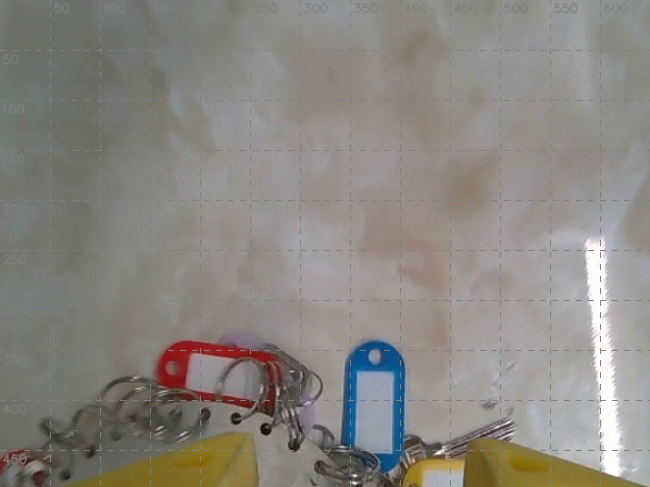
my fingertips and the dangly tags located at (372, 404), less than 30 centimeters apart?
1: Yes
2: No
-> 1
